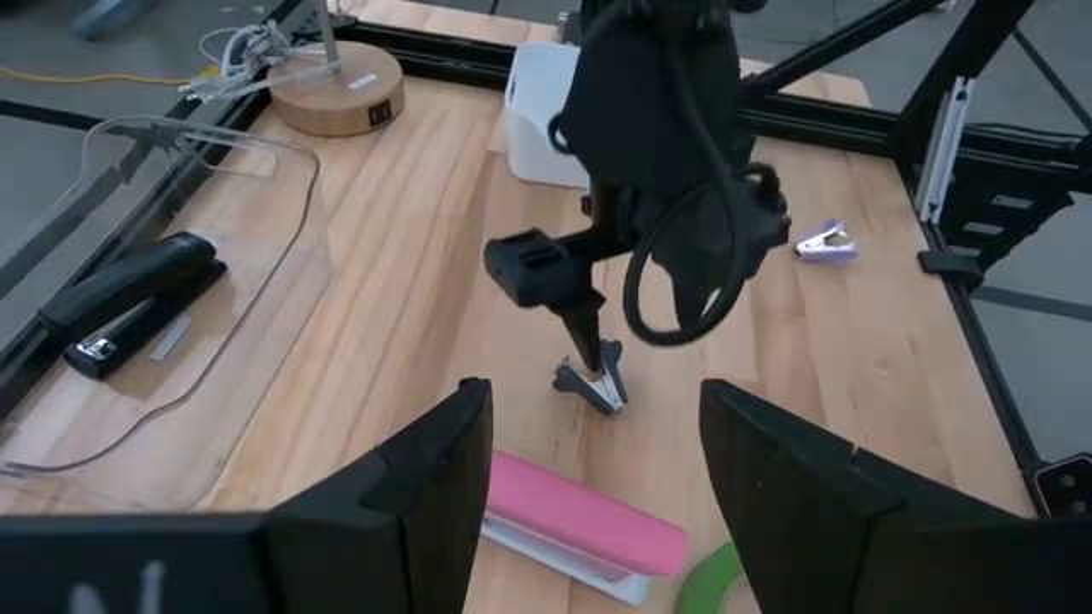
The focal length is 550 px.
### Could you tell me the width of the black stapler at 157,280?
5.6 cm

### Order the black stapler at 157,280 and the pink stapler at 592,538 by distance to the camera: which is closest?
The pink stapler

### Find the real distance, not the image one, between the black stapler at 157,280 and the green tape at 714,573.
43.2 cm

